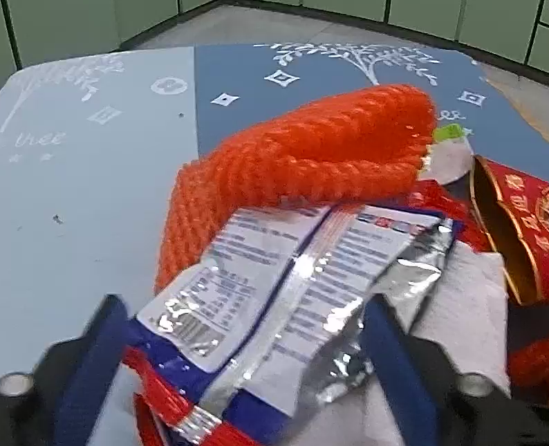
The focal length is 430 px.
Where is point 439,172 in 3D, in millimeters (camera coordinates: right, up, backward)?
(105, 31, -255)

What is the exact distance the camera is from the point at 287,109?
0.34 metres

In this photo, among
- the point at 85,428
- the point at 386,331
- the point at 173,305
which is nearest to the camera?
the point at 85,428

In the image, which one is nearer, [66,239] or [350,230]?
[350,230]

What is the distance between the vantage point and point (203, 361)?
13.5 cm

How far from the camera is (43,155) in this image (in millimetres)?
286

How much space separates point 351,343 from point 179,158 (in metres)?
0.20

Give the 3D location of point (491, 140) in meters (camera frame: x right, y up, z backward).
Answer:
(0.186, 0.067, -0.324)

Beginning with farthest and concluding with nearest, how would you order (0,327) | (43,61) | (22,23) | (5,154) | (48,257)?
(43,61) > (22,23) > (5,154) > (48,257) > (0,327)

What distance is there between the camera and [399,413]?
0.09 meters

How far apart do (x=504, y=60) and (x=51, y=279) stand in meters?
2.10

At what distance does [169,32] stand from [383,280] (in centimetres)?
202.8

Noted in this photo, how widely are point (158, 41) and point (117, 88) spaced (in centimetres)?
160.1

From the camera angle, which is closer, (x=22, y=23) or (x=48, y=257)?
(x=48, y=257)

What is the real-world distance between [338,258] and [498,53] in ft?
6.73

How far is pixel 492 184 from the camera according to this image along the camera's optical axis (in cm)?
20.3

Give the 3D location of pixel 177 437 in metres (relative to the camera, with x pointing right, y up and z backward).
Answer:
(-0.033, -0.076, -0.133)

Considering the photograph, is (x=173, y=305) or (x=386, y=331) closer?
(x=386, y=331)

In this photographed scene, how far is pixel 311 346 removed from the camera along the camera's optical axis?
12.6 cm

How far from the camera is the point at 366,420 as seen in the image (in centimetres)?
12.4

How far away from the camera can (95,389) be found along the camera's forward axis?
0.08 meters

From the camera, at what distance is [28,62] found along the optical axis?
124.7cm

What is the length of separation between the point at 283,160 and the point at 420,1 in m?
2.00
